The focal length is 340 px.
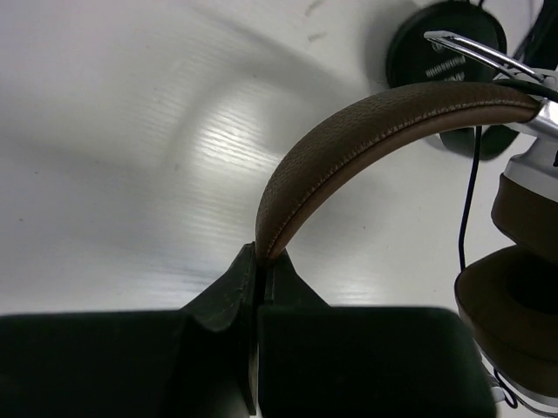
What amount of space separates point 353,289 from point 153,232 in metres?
0.17

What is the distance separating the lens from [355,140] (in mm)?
100

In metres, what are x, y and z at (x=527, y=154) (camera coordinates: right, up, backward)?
(0.097, 0.022, -0.134)

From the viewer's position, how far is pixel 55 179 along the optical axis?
169mm

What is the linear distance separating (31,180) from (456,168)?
309 millimetres

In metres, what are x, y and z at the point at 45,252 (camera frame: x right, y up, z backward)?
(-0.123, -0.022, -0.177)

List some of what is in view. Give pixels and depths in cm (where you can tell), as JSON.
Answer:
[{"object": "brown earcup cushion", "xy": [514, 305], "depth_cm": 14.9}, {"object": "headband", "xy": [349, 139], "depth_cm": 10.2}, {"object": "cable", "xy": [468, 200]}]

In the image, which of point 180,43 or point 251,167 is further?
point 251,167

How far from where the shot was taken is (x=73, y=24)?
0.15 metres

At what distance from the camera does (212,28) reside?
18.1cm

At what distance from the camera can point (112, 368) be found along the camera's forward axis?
0.100 feet

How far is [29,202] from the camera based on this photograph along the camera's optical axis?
0.548ft

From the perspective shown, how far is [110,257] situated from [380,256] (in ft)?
0.67

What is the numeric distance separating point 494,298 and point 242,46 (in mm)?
182

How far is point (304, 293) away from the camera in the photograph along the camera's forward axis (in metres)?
0.09

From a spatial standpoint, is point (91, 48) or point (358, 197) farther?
point (358, 197)

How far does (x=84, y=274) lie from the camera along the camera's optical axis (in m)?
0.19

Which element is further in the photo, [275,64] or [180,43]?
[275,64]
